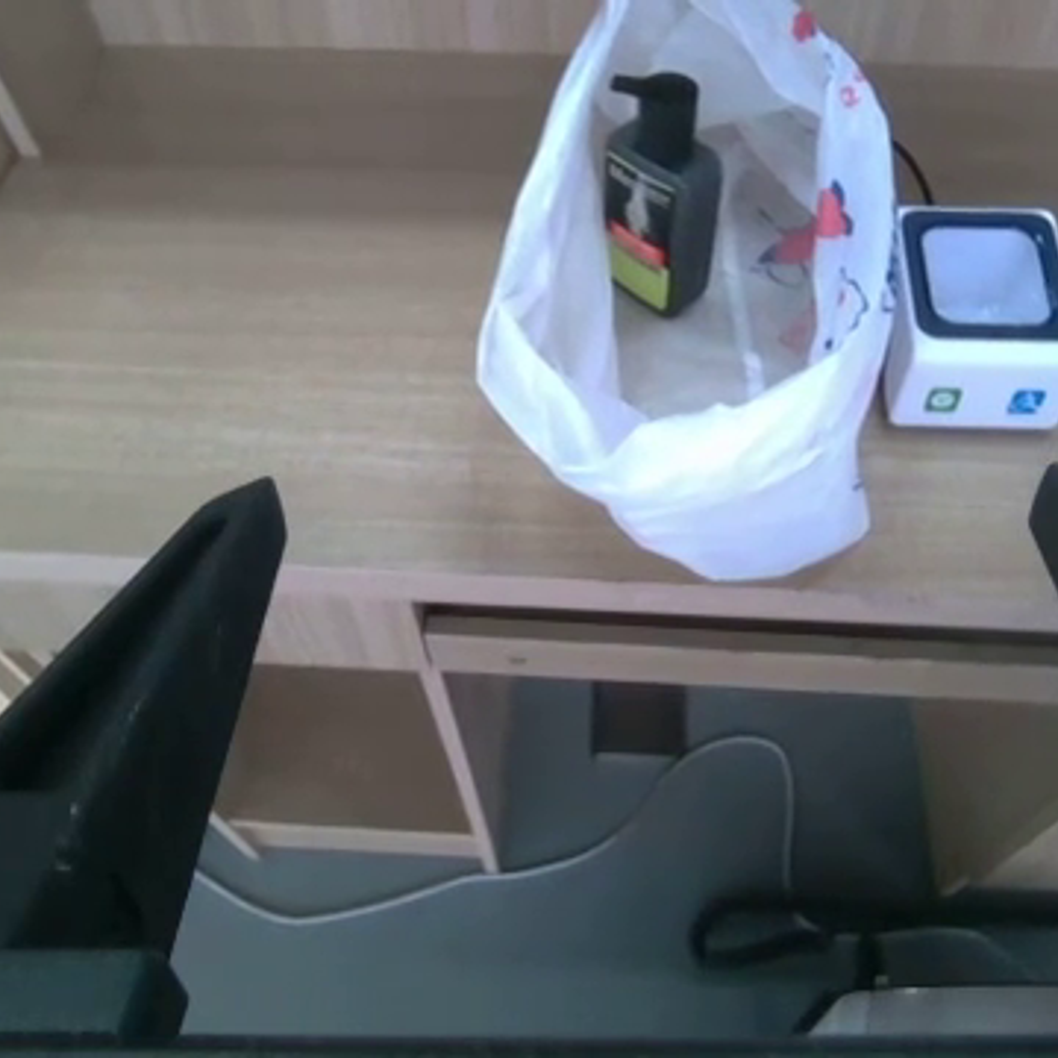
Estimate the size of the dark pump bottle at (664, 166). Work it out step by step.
Real size: about 13.4 cm
Opposite edges: (664, 74), (664, 315)
Size in pixels = 315 - 74 = 241 px
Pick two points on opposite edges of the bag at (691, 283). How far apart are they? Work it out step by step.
Real size: about 18.7 cm
Opposite edges: (500, 261), (891, 306)
Size in pixels = sqrt((891 - 500)^2 + (306 - 261)^2) = 394 px
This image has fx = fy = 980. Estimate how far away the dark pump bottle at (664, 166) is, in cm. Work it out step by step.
Distance from the camera = focal length * real size / size in pixels = 980 * 13.4 / 241 = 54.5 cm
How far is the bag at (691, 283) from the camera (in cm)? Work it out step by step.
Distance from the camera = focal length * real size / size in pixels = 980 * 18.7 / 394 = 46.5 cm
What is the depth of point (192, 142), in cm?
69.8
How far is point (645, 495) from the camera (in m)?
0.424
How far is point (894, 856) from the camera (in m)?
1.117
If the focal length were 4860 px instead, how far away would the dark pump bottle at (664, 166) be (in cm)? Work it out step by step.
Distance from the camera = focal length * real size / size in pixels = 4860 * 13.4 / 241 = 270.2 cm
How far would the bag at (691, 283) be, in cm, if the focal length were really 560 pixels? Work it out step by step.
Distance from the camera = focal length * real size / size in pixels = 560 * 18.7 / 394 = 26.6 cm
